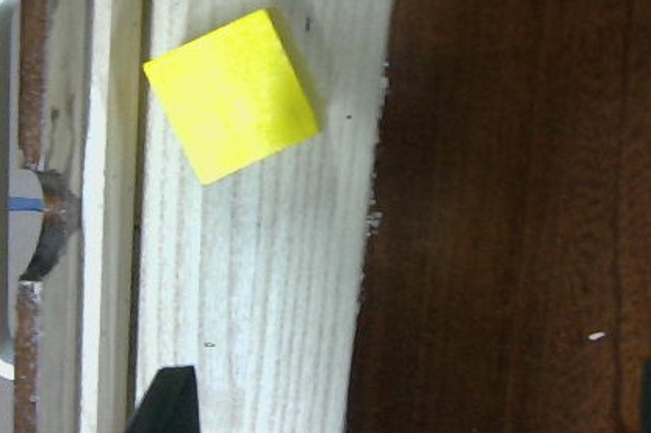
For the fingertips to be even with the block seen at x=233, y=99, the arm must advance 14.1 centimetres.
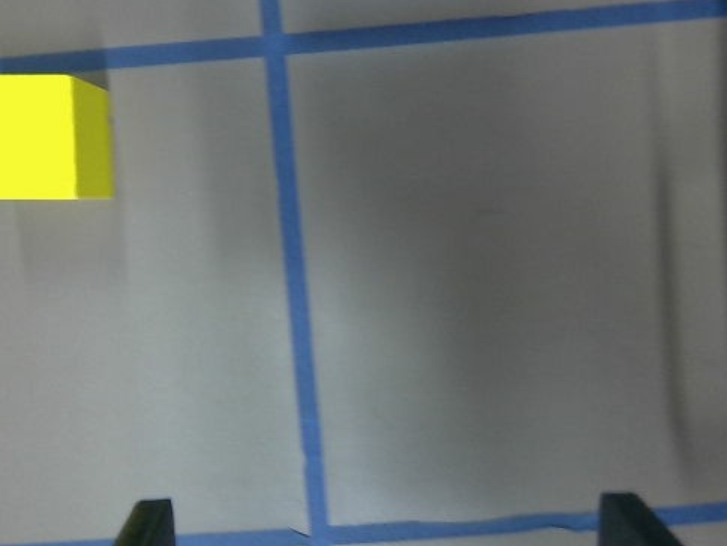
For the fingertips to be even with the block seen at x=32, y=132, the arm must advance 13.8 centimetres.
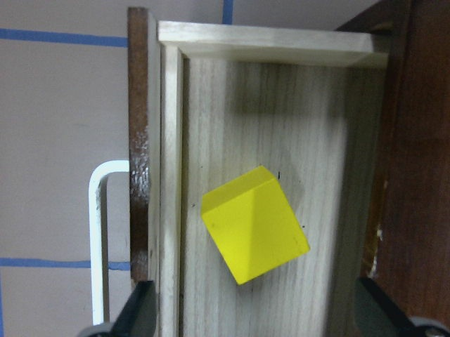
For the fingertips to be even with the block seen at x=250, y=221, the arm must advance 4.3 centimetres.
